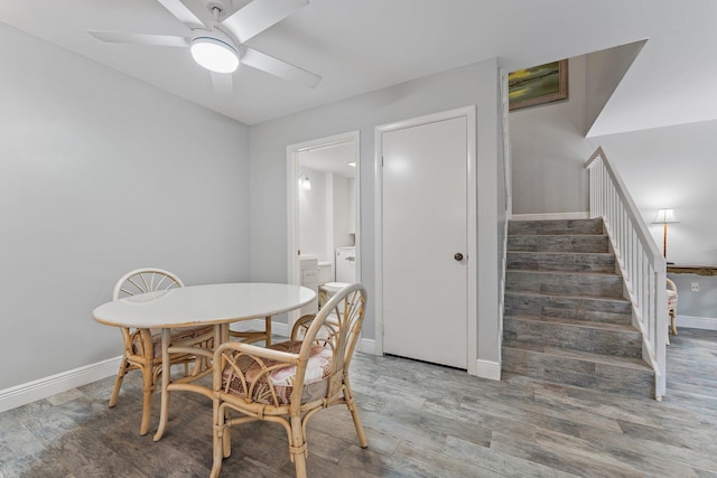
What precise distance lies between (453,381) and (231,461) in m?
1.51

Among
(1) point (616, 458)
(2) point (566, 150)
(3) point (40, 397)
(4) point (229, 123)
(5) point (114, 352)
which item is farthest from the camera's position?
(2) point (566, 150)

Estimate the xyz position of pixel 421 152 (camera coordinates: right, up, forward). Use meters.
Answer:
(0.52, 0.71, 2.48)

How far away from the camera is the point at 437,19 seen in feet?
5.98

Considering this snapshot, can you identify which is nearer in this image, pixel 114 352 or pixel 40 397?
pixel 40 397

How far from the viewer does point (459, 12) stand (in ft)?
5.79

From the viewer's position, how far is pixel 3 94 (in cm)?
184

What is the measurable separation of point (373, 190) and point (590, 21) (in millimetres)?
1785

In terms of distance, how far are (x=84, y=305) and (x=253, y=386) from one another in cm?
186

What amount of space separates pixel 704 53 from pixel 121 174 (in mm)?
4463

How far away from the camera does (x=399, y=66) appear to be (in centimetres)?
231

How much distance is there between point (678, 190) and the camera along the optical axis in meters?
3.54

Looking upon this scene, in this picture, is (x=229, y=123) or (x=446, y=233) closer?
(x=446, y=233)

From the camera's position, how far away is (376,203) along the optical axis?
2656 millimetres

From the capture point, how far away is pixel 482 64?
2236mm

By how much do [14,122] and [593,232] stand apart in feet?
16.5

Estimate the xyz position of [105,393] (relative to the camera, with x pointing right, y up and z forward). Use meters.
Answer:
(-1.71, -1.05, 2.03)

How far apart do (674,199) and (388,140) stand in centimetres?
364

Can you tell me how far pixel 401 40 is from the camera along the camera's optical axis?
2018 millimetres

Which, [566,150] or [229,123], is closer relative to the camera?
[229,123]

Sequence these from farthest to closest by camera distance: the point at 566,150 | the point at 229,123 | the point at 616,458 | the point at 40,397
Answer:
the point at 566,150 > the point at 229,123 > the point at 40,397 > the point at 616,458

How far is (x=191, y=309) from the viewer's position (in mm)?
1454

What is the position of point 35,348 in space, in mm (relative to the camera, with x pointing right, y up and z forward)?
(-2116, -719, 1962)
